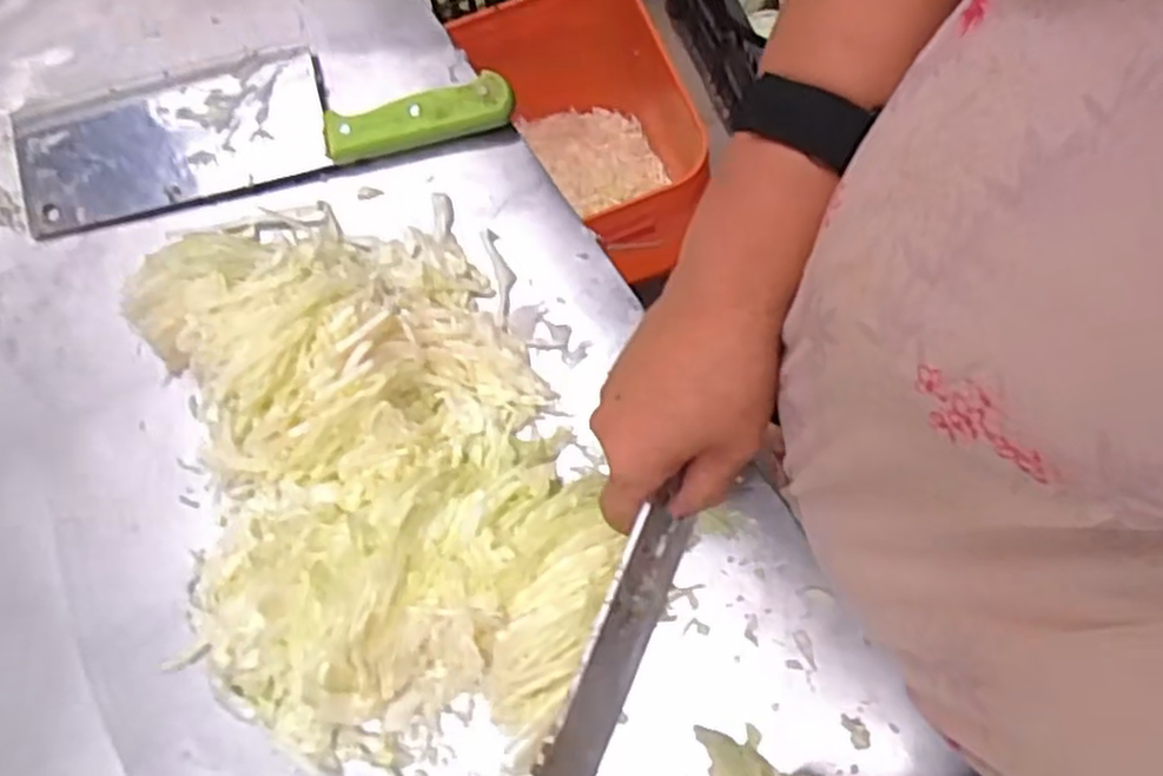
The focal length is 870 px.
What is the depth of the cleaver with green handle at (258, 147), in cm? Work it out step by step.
Opposite edges: (20, 192), (499, 74)
Physical size ≈ 29.4 cm
Size in the image = √((499 - 20)² + (192 - 74)²) = 493 px
Distance = focal length · physical size / size in the image = 870 · 29.4 / 493 = 51.9 cm
